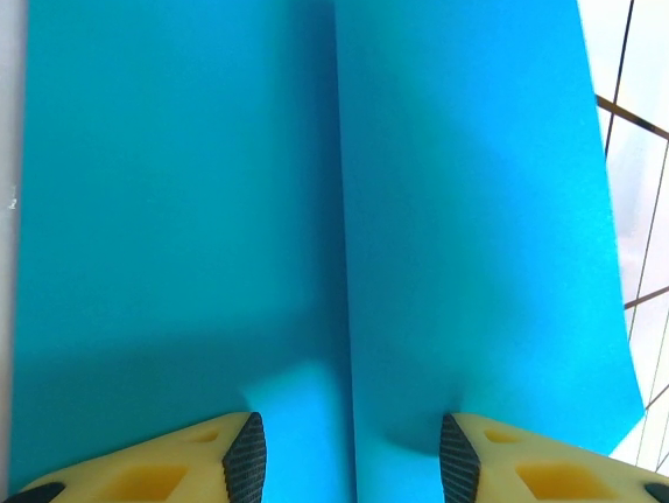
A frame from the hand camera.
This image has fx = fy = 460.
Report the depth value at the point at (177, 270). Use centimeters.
Roughly 7.9cm.

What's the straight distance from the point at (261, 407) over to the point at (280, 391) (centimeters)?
Roughly 0.5cm.

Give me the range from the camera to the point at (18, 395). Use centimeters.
Roughly 6.6cm.

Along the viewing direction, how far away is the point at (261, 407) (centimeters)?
Roughly 9.6cm.

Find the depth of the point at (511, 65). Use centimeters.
Roughly 9.6cm.

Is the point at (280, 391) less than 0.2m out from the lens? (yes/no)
Yes.

